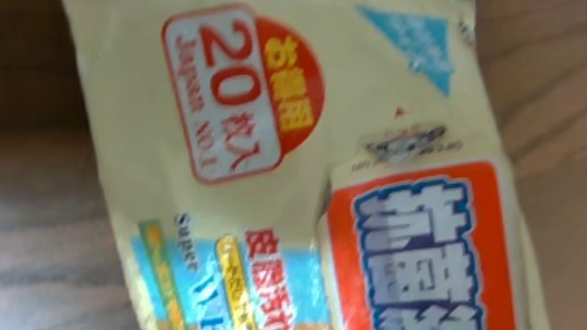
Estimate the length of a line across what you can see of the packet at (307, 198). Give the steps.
True span: about 9.5 cm
Opposite edges: (116, 235), (506, 161)
Span in the image = sqrt((506 - 116)^2 + (235 - 161)^2) = 397 px
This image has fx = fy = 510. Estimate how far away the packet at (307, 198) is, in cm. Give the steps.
Depth = focal length * true span / span in the image = 510 * 9.5 / 397 = 12.2 cm
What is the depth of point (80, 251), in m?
0.14
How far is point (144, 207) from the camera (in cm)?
11.7
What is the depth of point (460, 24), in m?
0.14
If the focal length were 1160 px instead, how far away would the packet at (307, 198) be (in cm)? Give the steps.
Depth = focal length * true span / span in the image = 1160 * 9.5 / 397 = 27.8 cm
